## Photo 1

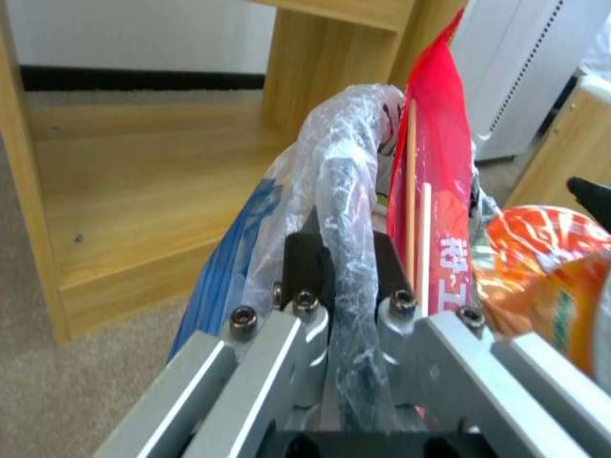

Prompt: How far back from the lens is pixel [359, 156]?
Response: approximately 5.7 inches

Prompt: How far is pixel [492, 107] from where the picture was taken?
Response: approximately 50.6 inches

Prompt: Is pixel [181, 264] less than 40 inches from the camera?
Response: yes

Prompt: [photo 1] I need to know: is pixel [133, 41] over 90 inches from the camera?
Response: no

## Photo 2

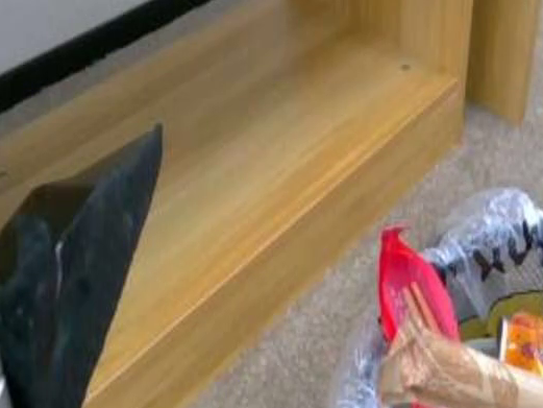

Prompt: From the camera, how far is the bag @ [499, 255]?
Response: approximately 11.3 inches

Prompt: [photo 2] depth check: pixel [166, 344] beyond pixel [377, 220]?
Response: no

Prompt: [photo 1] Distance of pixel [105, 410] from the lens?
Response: approximately 17.4 inches

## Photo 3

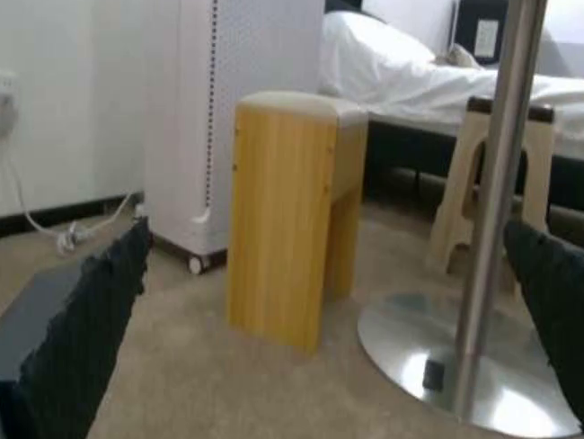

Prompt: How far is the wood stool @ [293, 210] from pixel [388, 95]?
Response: approximately 59.8 inches

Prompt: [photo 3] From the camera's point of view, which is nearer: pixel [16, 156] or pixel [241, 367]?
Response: pixel [241, 367]

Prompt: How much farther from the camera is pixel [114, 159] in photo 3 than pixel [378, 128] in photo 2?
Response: 41.1 inches

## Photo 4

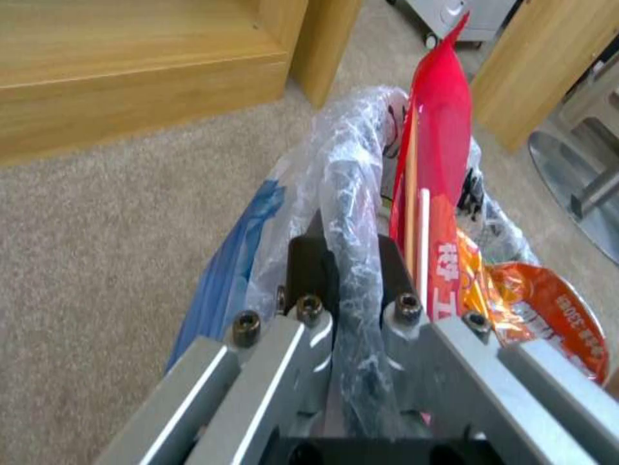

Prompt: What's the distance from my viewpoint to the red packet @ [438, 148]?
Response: approximately 5.9 inches

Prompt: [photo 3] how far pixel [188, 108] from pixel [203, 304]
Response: approximately 16.6 inches

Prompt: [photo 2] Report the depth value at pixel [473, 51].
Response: approximately 30.1 inches

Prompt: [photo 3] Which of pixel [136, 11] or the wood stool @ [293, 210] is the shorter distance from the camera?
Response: the wood stool @ [293, 210]

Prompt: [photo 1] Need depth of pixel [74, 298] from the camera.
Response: approximately 17.7 inches

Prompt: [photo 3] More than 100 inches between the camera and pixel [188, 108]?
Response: no

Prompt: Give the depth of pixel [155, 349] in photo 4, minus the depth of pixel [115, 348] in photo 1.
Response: -4.5 inches

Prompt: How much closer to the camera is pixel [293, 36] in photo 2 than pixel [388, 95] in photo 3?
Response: 58.6 inches

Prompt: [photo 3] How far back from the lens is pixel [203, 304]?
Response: approximately 45.6 inches

